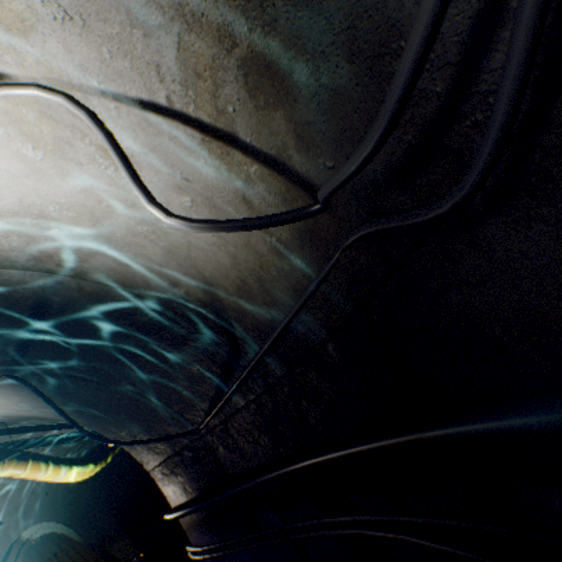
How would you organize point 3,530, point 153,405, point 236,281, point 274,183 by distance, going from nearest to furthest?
1. point 274,183
2. point 236,281
3. point 153,405
4. point 3,530

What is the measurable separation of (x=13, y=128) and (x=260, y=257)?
3.76 ft

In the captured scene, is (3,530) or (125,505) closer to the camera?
(3,530)

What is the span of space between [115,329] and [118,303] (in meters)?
0.41

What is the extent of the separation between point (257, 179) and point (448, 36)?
985 millimetres

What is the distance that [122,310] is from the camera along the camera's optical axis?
3603mm

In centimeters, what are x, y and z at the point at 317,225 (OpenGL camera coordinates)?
(15, 21, -176)

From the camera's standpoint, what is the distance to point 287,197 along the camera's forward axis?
1.75 metres

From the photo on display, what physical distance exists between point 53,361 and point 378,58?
4352 mm

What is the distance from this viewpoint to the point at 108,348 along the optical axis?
4141 mm

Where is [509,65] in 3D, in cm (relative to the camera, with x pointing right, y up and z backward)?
(36, 33, -69)

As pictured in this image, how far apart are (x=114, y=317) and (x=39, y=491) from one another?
8690 mm

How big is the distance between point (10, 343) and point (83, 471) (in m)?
5.91

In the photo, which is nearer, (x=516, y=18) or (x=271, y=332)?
(x=516, y=18)

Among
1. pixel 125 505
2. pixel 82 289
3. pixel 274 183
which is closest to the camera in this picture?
pixel 274 183

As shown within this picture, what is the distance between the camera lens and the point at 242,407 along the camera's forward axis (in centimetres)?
375

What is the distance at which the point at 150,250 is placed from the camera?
2770mm

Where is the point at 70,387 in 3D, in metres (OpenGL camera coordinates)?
(-2.15, -1.15, -4.86)

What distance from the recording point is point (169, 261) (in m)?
2.80

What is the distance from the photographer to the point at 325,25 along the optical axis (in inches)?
43.2

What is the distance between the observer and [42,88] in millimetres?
1791

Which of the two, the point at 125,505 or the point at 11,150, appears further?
the point at 125,505

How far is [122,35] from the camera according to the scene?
1504mm
